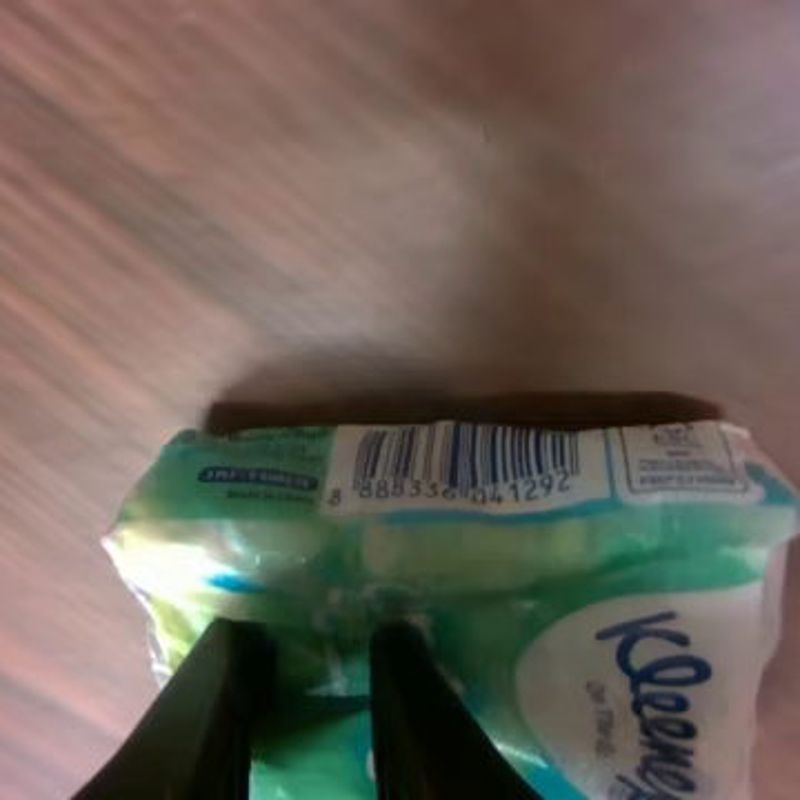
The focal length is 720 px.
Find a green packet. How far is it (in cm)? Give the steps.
Location: (572, 552)
Endpoints: (147, 611), (778, 611)
Span in pixels = 778 − 147 = 631 px
Physical span ≈ 7.4 cm
Distance = focal length × physical span / span in pixels = 720 × 7.4 / 631 = 8.4 cm
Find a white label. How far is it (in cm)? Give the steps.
Location: (450, 465)
Endpoints: (329, 469), (605, 466)
Span in pixels = √((605 − 329)² + (469 − 466)²) = 276 px
Physical span ≈ 3.2 cm
Distance = focal length × physical span / span in pixels = 720 × 3.2 / 276 = 8.3 cm
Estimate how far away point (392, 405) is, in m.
0.099
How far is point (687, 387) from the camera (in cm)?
8.8
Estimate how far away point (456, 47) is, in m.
0.081
